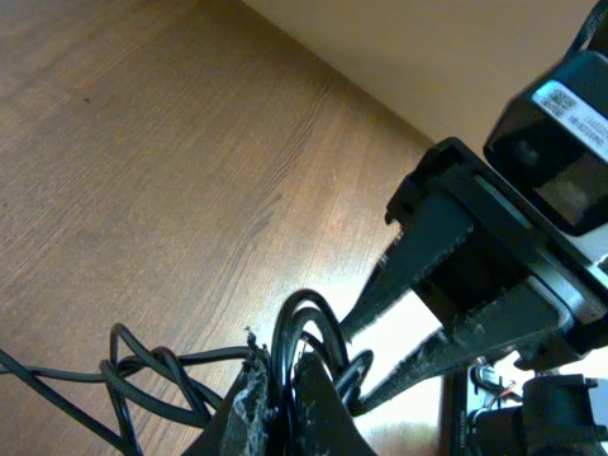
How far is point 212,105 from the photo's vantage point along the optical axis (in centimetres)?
58.1

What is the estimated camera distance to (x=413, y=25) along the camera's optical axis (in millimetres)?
717

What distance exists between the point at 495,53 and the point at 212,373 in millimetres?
679

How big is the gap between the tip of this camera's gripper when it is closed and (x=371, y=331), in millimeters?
452

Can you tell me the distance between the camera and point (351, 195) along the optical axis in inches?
25.11

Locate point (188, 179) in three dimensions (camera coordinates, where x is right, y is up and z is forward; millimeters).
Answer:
(-141, 59, 497)

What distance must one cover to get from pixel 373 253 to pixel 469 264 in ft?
1.376

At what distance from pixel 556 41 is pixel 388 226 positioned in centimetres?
40.4

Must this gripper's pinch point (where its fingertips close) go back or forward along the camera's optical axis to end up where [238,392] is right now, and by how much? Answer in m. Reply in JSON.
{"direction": "back", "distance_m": 0.023}

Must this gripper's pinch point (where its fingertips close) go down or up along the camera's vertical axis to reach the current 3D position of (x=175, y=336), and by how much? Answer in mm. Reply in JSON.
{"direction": "down", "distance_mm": 72}

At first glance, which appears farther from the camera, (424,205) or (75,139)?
(75,139)

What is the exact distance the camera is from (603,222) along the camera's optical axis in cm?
12.3

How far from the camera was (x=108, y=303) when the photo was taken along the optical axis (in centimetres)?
38.1

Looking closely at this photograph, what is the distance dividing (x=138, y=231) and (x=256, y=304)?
0.150 meters

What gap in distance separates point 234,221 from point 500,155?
0.391 metres

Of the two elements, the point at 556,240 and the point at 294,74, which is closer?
the point at 556,240

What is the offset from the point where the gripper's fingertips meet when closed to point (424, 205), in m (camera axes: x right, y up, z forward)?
(0.052, 0.043, 0.070)

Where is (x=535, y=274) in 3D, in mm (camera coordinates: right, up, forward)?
(84, -17, 152)

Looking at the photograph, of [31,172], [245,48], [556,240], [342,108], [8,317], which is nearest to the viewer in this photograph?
[556,240]

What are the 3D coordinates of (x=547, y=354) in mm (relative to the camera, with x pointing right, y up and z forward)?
(103, -54, 176)

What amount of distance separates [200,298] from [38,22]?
1.330ft

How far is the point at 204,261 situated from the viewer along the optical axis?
454 mm

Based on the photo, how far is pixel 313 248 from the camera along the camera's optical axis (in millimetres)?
544

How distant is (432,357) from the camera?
0.145m

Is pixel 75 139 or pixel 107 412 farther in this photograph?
pixel 75 139

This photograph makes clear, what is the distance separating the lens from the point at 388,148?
756 mm

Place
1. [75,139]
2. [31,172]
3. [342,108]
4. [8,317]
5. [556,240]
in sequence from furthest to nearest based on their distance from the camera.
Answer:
[342,108] → [75,139] → [31,172] → [8,317] → [556,240]
